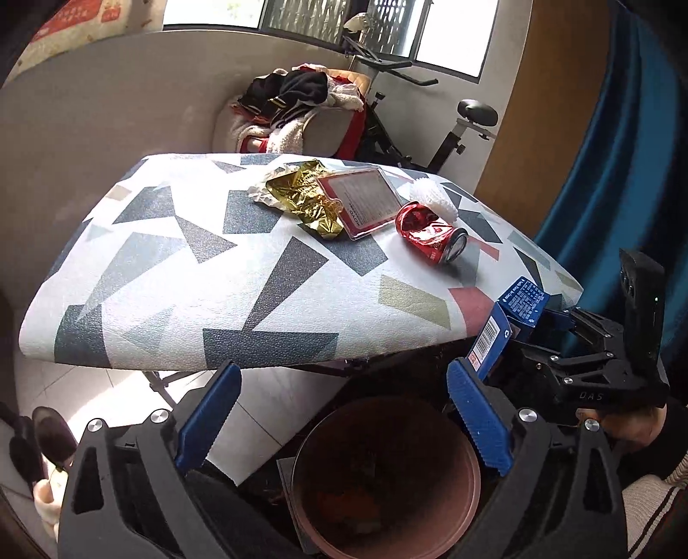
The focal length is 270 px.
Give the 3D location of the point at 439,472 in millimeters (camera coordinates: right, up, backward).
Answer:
(159, -305, -334)

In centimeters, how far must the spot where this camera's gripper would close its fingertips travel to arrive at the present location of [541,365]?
15.2

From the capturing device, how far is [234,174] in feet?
1.539

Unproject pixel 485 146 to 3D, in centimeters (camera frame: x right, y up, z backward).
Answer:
(76.1, 74.4, -111.7)

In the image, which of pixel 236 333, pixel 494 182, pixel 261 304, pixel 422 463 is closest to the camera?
pixel 236 333

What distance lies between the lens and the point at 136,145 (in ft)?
2.524

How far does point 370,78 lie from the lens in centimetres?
101.5

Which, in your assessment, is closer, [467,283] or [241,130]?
[467,283]

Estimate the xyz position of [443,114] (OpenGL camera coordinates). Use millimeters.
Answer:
(572, 977, -1192)

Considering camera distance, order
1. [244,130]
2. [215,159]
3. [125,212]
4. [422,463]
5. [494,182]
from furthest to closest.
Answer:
[244,130] → [494,182] → [215,159] → [422,463] → [125,212]

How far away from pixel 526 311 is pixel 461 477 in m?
0.288

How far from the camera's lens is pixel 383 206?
41.0 cm

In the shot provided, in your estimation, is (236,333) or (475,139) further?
(475,139)

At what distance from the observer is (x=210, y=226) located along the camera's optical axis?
12.49 inches

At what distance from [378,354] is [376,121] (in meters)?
1.371

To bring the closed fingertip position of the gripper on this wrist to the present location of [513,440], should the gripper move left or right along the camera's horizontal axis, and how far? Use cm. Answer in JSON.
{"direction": "right", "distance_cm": 5.5}

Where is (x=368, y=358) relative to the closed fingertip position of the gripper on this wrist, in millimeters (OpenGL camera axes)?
(24, -32, -107)

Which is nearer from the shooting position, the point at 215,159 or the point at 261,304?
the point at 261,304

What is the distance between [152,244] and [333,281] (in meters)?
0.235

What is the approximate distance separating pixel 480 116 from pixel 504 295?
45.19 inches

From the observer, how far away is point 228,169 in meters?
0.488

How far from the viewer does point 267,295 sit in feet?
0.822

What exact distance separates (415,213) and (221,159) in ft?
1.560

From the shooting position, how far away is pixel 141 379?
0.562 metres

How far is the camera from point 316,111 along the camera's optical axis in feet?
2.760

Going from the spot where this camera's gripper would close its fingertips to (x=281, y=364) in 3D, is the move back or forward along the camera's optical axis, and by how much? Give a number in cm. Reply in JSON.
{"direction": "forward", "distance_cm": 8.0}

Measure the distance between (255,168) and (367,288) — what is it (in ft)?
1.313
